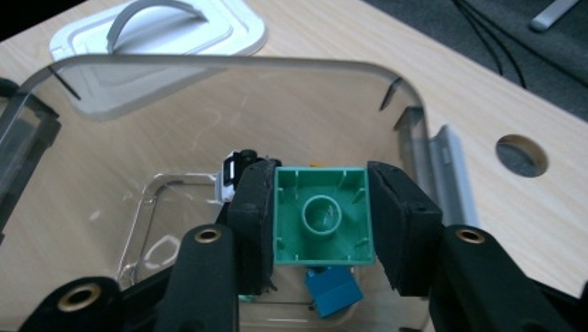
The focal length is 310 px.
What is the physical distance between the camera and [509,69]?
120.2 cm

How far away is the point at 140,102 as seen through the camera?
226mm

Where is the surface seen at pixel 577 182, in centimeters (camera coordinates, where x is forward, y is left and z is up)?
(29.0, -27.0, -1.6)

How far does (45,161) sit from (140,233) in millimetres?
101

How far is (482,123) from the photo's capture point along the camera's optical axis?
323mm

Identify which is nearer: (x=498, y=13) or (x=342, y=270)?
(x=342, y=270)

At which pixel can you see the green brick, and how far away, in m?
(321,215), 0.099 m

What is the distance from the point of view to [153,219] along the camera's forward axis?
278mm

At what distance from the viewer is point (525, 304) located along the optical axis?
5.0cm

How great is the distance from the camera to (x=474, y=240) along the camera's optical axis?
0.068 meters

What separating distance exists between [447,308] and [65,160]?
24.3 cm

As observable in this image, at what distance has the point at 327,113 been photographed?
225mm

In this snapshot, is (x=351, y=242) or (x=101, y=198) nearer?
(x=351, y=242)

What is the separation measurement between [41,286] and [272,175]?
0.275 m

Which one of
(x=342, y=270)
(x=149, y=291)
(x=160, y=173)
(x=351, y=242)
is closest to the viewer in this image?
(x=149, y=291)

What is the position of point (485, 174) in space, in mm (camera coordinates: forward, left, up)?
(295, -185, -8)

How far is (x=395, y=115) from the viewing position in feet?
0.602

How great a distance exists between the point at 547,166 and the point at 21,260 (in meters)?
0.489
